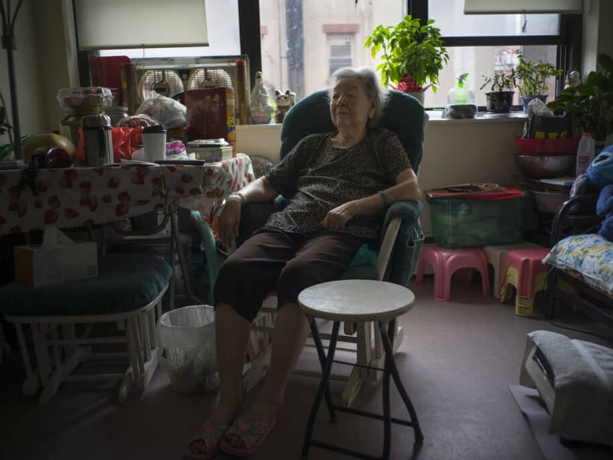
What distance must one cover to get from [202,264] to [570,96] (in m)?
2.30

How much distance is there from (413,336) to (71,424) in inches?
56.2

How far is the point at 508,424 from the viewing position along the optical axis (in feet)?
5.57

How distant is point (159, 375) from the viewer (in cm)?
210

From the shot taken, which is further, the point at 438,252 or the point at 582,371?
the point at 438,252

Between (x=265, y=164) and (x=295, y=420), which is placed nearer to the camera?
(x=295, y=420)

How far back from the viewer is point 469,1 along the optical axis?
3239 mm

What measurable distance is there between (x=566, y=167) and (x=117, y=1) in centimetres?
279

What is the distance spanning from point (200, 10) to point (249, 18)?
301 mm

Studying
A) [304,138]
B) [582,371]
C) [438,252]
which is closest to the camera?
[582,371]

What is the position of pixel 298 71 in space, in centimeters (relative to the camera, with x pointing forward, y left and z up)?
(343, 5, 102)

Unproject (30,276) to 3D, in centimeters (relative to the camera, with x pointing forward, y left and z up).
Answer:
(185, 95, -16)

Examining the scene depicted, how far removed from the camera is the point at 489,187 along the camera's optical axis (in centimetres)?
303

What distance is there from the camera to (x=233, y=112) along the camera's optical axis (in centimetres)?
253

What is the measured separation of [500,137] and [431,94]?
58 cm

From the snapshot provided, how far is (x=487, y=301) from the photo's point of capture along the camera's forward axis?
2.88 m

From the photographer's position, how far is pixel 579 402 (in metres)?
1.56

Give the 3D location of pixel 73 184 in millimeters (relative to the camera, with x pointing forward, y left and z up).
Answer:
(1857, 806, 158)

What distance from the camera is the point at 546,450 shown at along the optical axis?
1560 mm

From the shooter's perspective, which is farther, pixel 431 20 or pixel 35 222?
pixel 431 20

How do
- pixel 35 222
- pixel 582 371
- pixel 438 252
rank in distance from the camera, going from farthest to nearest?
pixel 438 252 > pixel 35 222 > pixel 582 371

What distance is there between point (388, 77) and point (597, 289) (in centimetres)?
170

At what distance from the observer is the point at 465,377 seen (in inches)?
79.4
